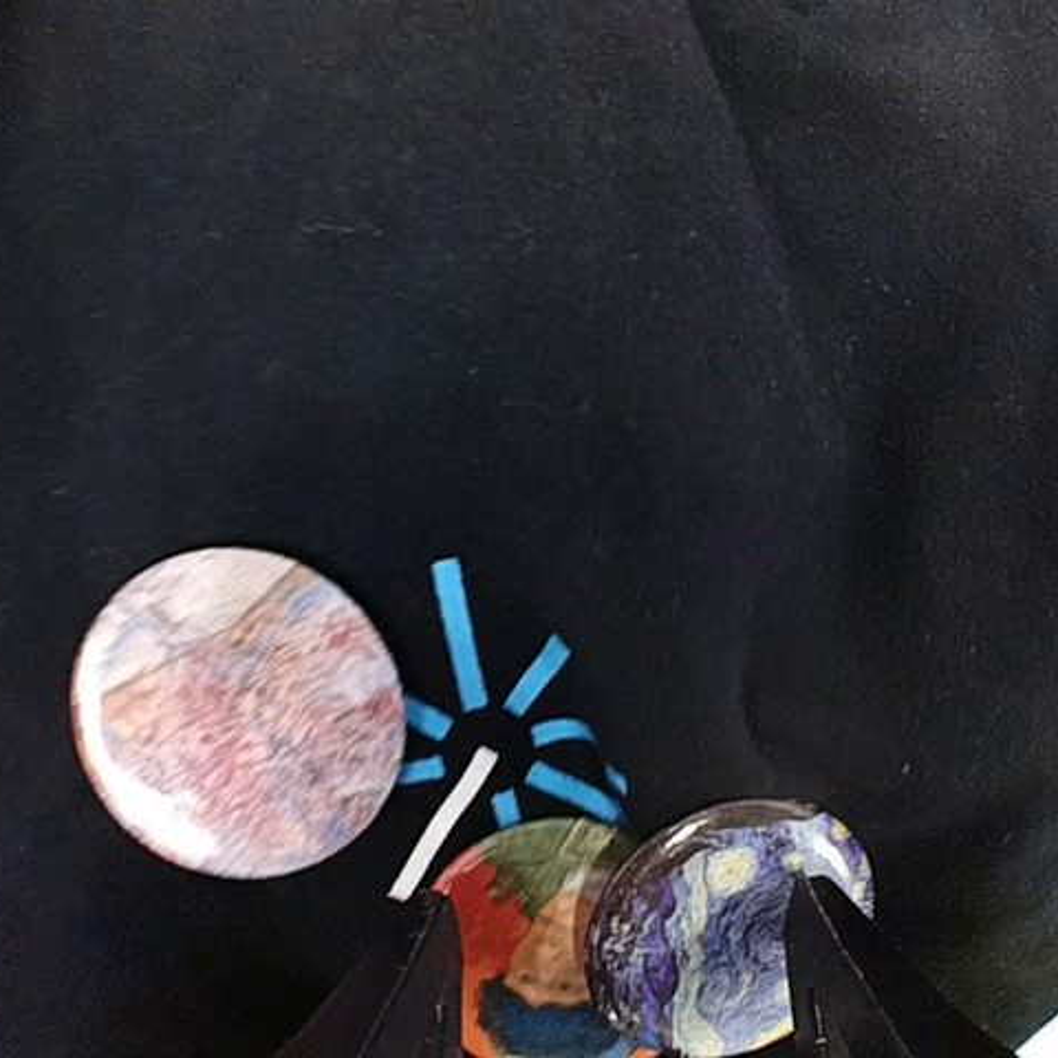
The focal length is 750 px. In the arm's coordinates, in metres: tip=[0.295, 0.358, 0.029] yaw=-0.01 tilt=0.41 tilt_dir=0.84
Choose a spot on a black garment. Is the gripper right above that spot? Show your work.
Black garment: pixel (825, 362)
Spot straight below the gripper: (615, 915)
Error right in the image ≈ 0.038 m
Error up in the image ≈ 0.073 m
Image right, in the arm's axes = (cos(yaw), sin(yaw)) = (cos(-0.01), sin(-0.01)) = (1.000, -0.010)
Image up, in the arm's axes = (-sin(yaw), cos(yaw)) = (0.010, 1.000)
Move = error right * image right + error up * image up = 0.038 * (1.000, -0.010) + 0.073 * (0.010, 1.000) = (0.039, 0.073) m
New position = tip + move = (0.295, 0.358) + (0.039, 0.073) = (0.334, 0.431) m
Distance to move = sqrt(0.039^2 + 0.073^2) = 0.083 m
Lined up (within 0.02 m)? 0.083 >= 0.02, so no
